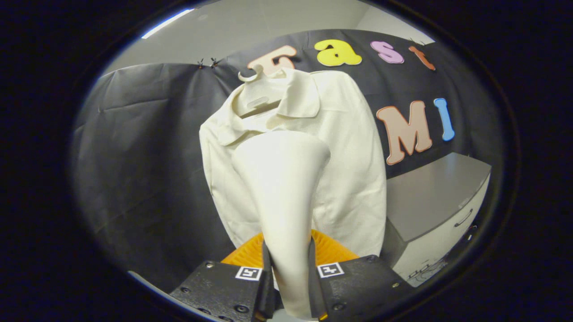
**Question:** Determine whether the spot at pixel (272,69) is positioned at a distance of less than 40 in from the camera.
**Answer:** yes

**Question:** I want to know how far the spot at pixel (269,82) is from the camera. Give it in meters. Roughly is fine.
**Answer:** 0.26 m

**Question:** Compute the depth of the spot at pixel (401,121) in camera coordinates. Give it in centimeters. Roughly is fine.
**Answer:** 50 cm

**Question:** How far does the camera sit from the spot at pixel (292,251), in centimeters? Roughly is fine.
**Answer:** 9 cm

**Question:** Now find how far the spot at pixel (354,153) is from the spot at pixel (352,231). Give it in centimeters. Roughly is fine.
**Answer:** 18 cm

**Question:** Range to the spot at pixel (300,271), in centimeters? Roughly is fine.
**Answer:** 9 cm

